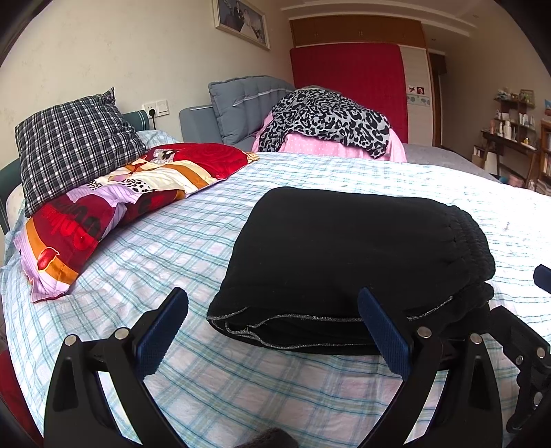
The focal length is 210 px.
- Which object lies further away from the lens, the leopard-print cloth or the spot at [245, 301]?
- the leopard-print cloth
- Checking: how far is the spot at [351, 89] from the grey cushion near [241, 103]? Round it. Don't use digits.
- two hundred forty-nine centimetres
- Is there a red patterned pillow in view? (Y/N)
- Y
- Find the plaid bed sheet and give the pixel.
- [241, 386]
